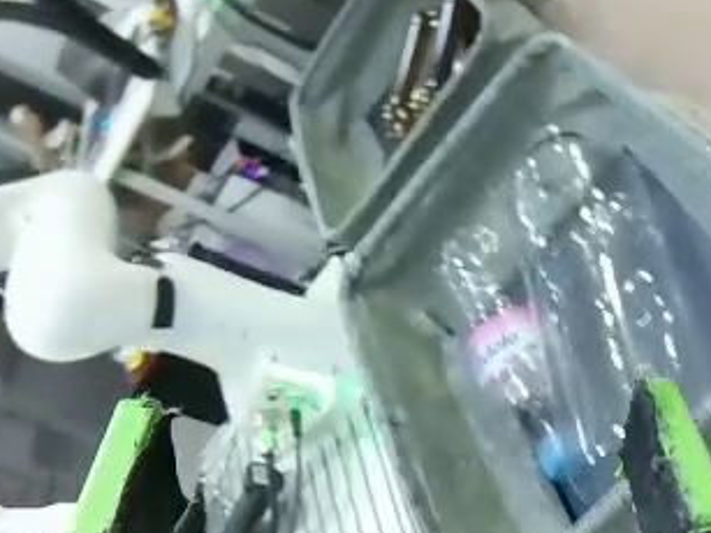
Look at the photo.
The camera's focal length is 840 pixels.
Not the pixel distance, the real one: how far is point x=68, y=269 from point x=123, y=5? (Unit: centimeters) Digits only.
186.6

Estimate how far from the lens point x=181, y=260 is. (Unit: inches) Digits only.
37.0

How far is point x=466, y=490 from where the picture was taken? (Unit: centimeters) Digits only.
43.5

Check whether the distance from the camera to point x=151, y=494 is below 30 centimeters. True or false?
true

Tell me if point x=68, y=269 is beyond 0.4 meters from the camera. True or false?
true

